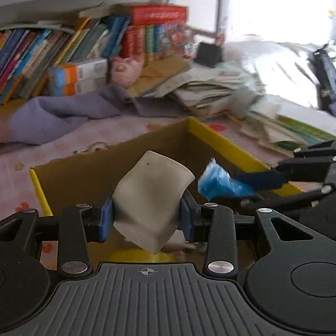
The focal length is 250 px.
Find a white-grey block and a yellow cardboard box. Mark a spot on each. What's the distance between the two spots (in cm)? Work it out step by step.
White-grey block: at (150, 201), depth ≈ 12.8 cm
Yellow cardboard box: at (228, 149), depth ≈ 31.5 cm
Difference in the image plane ≈ 10.4 cm
Depth difference = 31.5 - 12.8 = 18.7 cm
Straight-line distance = √(difference in the image plane² + depth difference²) = √(10.4² + 18.7²) = 21.4 cm
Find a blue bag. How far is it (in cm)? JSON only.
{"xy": [218, 186], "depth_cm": 19.9}
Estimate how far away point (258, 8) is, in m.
1.243
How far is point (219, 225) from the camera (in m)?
0.084
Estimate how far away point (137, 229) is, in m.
0.123
